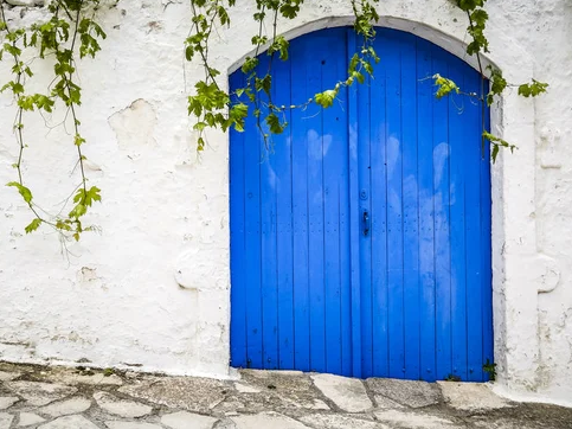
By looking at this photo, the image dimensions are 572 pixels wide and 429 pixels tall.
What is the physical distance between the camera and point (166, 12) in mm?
3095

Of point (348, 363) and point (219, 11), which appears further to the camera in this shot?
point (348, 363)

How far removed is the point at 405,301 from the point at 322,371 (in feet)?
2.21

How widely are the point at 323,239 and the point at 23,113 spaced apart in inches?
76.3

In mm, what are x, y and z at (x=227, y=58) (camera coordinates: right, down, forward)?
(-337, -904, 3101)

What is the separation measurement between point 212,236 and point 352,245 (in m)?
0.86

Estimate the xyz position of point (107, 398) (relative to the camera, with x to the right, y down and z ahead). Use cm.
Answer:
(-91, 94, 270)

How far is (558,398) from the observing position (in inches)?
124

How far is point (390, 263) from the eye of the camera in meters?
3.35

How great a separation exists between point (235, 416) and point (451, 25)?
8.08 feet

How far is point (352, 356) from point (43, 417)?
1785 millimetres

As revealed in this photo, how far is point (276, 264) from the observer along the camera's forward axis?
3322 millimetres

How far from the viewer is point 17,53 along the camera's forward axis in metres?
2.94

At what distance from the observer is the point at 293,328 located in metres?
3.34

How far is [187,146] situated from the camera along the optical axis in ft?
10.1

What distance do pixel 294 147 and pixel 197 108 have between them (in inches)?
30.8

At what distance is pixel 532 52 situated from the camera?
10.4 ft

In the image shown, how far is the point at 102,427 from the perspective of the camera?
2.37 m

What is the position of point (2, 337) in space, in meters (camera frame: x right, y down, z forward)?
(-1.67, 0.72, 3.10)
